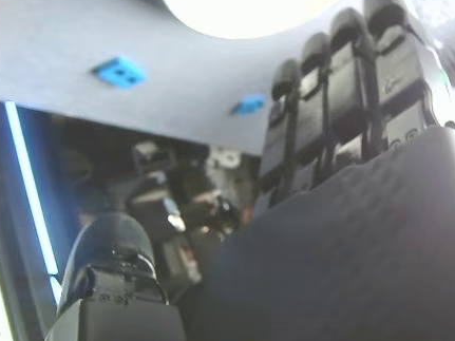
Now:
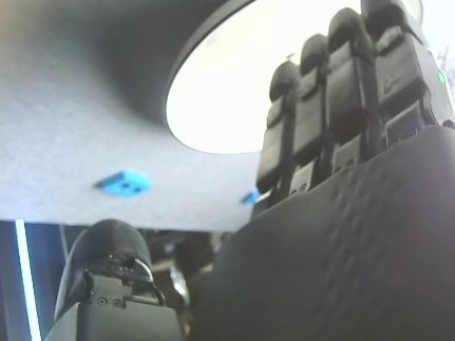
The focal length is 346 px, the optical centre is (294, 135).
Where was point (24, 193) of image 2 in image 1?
[23, 72]
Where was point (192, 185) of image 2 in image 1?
[184, 84]
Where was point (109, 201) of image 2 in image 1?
[104, 91]
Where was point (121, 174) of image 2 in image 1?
[116, 60]
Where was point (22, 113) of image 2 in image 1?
out of view
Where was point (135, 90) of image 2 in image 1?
out of view
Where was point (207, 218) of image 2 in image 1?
[199, 126]
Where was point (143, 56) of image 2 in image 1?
out of view
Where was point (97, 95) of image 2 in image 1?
out of view
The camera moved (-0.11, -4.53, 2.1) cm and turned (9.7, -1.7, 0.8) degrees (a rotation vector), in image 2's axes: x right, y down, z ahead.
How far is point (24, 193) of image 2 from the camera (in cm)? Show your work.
Match in image 1: (23, 72)
Lens distortion: small
With the camera's turn undone = (23, 72) rotated by (-9.7, 1.7, -0.8) degrees = (43, 136)
Disparity in y = 136 − 193 = -57 px
Pixels from centre = 136 − 135 = 1 px
Depth = (focal length × move down − pixels from centre × move ahead) / disparity = (346 × (-4.53) − 1 × 2.1) / (-57) = (-1567.38 − 2.1) / (-57) = -1569.48 / (-57) = 27.5 cm
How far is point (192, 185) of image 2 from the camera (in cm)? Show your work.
Match in image 1: (184, 84)
Lens distortion: small
With the camera's turn undone = (184, 84) rotated by (-9.7, 1.7, -0.8) degrees = (196, 145)
Disparity in y = 145 − 185 = -40 px
Pixels from centre = 145 − 135 = 10 px
Depth = (focal length × move down − pixels from centre × move ahead) / disparity = (346 × (-4.53) − 10 × 2.1) / (-40) = (-1567.38 − 21) / (-40) = -1588.38 / (-40) = 39.7 cm
